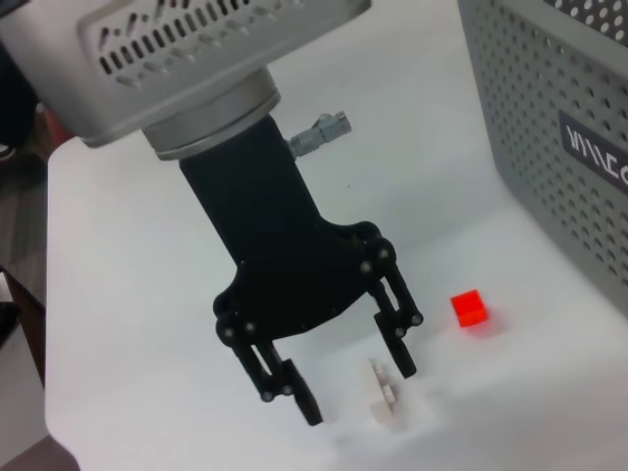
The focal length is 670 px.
**Question:** How wide must the gripper open to fit around the red cube at (466, 308)?
**Answer:** Roughly 1.5 cm.

**Question:** Straight-line distance, the small white block at (385, 394) to the red cube at (466, 308)?
**Answer:** Roughly 6.5 cm.

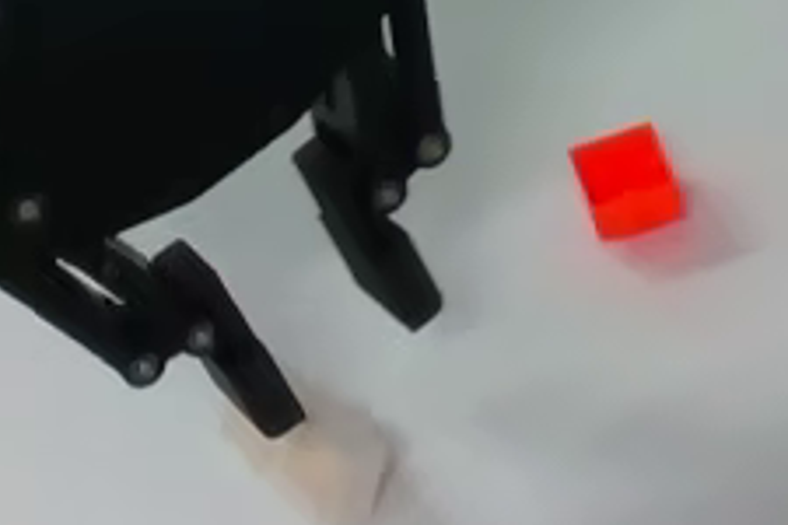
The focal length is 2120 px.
**Question:** How wide must the gripper open to fit around the red block at (632, 187)?
**Answer:** Roughly 1.6 cm.

**Question:** Straight-line distance, the red block at (632, 187) to the small beige block at (330, 474)?
**Answer:** Roughly 7.3 cm.

